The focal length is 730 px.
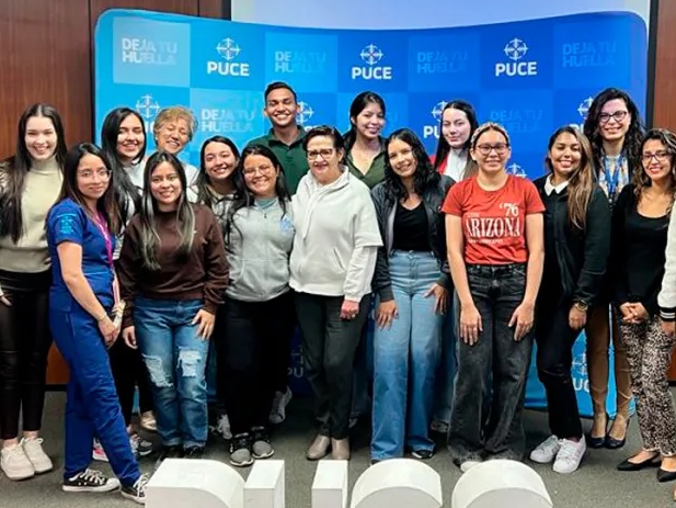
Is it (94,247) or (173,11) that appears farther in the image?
(173,11)

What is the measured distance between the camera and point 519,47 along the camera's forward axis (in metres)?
4.14

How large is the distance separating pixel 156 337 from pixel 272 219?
72 cm

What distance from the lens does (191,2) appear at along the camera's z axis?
4.45 meters

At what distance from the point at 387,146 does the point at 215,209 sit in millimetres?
817

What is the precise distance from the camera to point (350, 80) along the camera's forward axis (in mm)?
4305

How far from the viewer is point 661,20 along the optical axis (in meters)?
4.51

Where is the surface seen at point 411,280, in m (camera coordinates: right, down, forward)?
(0.33, 0.12, 3.25)

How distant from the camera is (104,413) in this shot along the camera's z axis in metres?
2.71

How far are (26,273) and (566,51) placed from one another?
2.97m

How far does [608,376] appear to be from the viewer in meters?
3.55

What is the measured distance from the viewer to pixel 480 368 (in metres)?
3.09

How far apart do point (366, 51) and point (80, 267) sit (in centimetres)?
233

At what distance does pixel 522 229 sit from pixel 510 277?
7.9 inches

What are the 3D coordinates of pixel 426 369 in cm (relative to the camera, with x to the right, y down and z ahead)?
(40, 52, 327)

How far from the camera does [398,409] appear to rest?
10.6ft

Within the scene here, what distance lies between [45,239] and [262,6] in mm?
2152

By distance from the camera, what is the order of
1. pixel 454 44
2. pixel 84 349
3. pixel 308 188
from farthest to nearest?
1. pixel 454 44
2. pixel 308 188
3. pixel 84 349

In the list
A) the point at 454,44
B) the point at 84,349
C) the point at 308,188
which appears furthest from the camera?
the point at 454,44

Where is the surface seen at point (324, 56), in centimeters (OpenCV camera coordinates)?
(-8, -115, 429)

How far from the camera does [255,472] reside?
2.16 metres

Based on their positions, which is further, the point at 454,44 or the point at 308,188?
the point at 454,44

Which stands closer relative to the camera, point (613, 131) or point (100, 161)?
point (100, 161)
